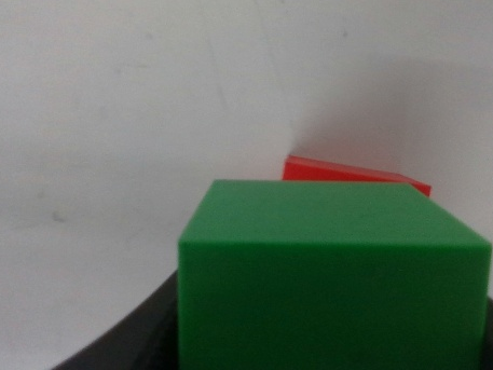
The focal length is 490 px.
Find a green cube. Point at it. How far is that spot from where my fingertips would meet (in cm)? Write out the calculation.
Where the fingertips would meet: pixel (312, 305), depth ≈ 11.9 cm
Green cube: pixel (333, 269), depth ≈ 8.7 cm
Ahead = object depth − fingertip depth = 8.7 − 11.9 = -3.2 cm
Right of the fingertips ≈ 0.2 cm
Down from the fingertips ≈ -1.5 cm
Straight-line distance = √(ahead² + right² + down²) = √((-3.2)² + 0.2² + (-1.5)²) = 3.5 cm
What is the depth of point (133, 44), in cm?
20.5
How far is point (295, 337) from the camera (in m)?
0.088
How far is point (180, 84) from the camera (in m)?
0.206
